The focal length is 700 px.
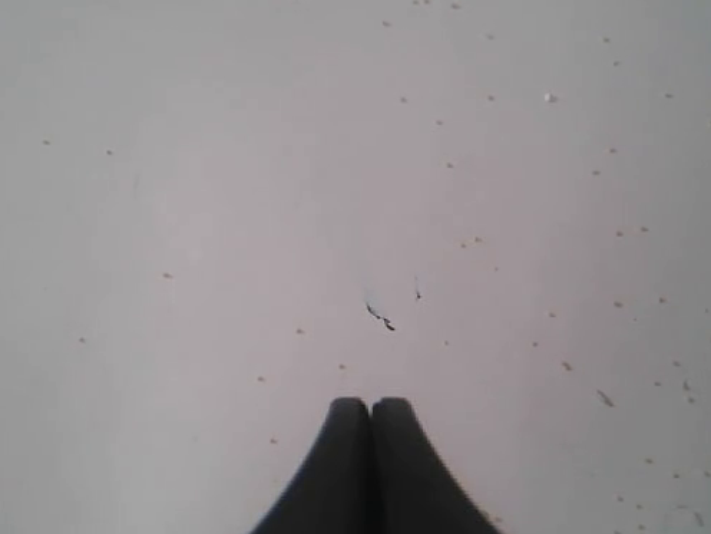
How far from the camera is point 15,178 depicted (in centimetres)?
28.2

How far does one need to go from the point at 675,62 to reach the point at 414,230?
0.115 meters

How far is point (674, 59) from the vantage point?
265mm

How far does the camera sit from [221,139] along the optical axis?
27.7 cm

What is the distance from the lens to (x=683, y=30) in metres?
0.265

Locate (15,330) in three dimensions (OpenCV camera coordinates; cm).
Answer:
(-13.4, 2.5, 28.1)

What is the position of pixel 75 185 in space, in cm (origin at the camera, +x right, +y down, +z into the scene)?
(-11.1, -3.2, 28.1)

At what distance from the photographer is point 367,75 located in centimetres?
27.4

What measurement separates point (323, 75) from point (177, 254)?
9.0 centimetres

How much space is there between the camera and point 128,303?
0.278 meters

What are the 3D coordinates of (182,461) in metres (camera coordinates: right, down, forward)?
(-0.067, 0.075, 0.276)

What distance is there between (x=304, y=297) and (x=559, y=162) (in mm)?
110

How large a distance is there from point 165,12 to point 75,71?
43 mm

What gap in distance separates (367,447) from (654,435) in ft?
0.667

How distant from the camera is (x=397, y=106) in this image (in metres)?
0.273

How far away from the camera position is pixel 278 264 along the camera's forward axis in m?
0.275

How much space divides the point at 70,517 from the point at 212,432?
0.065 m

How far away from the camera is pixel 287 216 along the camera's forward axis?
0.275 m
